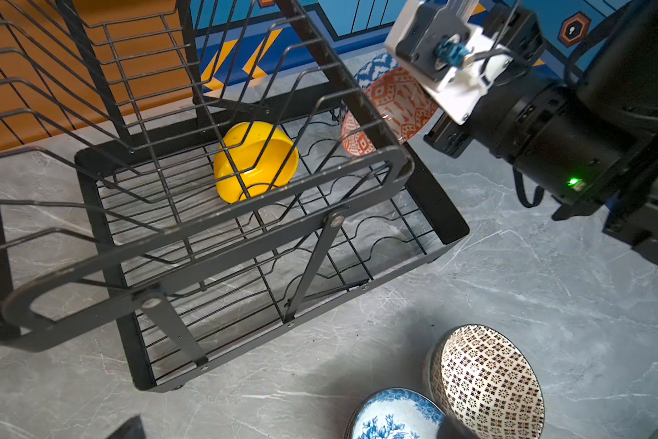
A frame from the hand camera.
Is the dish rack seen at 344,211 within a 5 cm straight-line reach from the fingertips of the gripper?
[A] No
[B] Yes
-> [A] No
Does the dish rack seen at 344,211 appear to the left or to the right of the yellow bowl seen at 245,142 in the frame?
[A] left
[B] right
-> [B] right
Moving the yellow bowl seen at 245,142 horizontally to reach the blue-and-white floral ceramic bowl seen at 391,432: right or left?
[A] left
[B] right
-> [B] right
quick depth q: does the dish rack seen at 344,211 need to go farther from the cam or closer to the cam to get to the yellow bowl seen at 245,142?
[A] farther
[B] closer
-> [A] farther
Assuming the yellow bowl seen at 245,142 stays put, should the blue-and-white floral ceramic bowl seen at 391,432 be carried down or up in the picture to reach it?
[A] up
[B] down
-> [A] up
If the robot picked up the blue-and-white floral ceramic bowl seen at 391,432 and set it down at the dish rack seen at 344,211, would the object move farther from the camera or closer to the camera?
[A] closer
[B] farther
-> [A] closer
